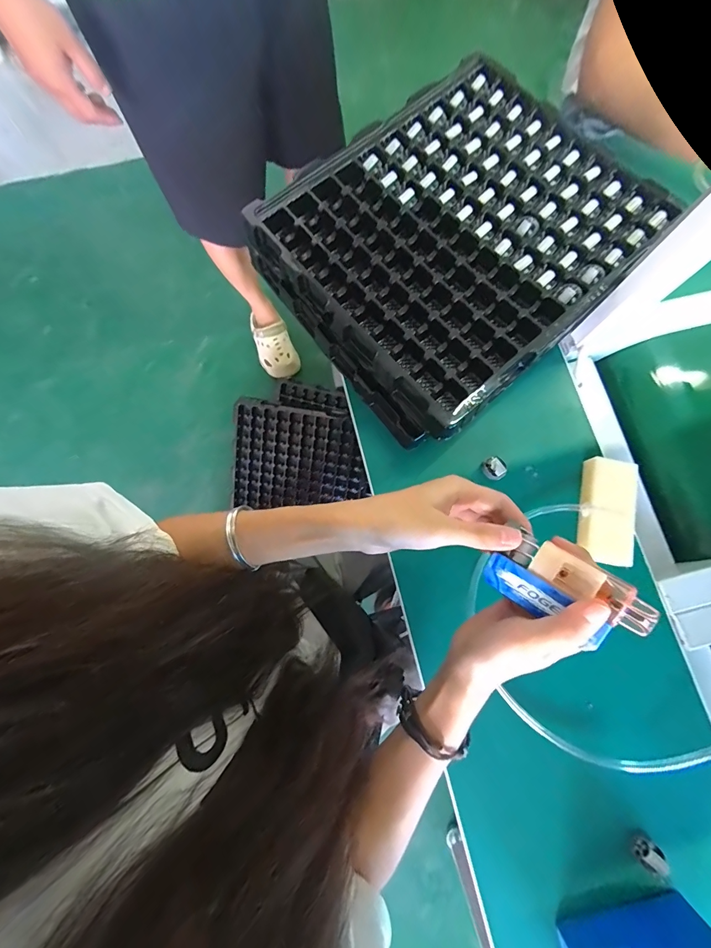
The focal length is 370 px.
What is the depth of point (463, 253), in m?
0.422
